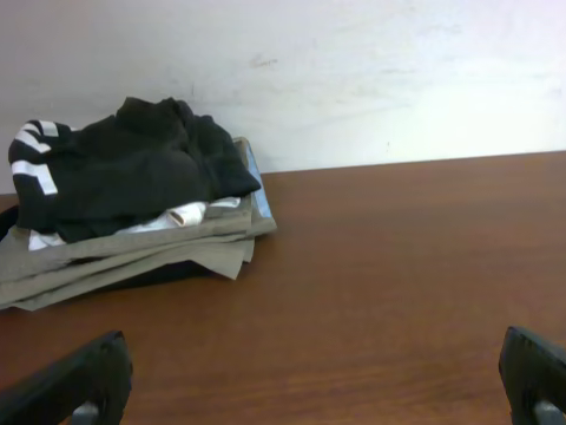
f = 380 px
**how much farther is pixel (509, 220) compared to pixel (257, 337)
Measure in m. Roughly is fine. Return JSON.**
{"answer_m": 0.11}

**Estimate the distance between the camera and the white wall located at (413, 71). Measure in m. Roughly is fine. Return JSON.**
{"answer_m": 0.55}

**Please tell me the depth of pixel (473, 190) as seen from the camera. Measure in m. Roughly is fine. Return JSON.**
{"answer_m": 0.51}

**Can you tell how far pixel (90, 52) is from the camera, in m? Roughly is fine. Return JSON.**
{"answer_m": 0.55}

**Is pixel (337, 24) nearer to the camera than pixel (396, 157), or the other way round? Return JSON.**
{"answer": "pixel (337, 24)"}

